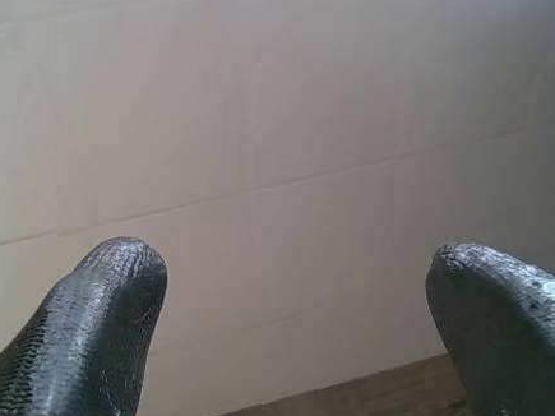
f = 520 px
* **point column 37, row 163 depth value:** 54.5 cm
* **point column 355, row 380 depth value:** 93.1 cm
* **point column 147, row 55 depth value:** 50.8 cm
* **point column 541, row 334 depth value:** 6.8 cm
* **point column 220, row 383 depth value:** 84.4 cm
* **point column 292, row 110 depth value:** 58.5 cm
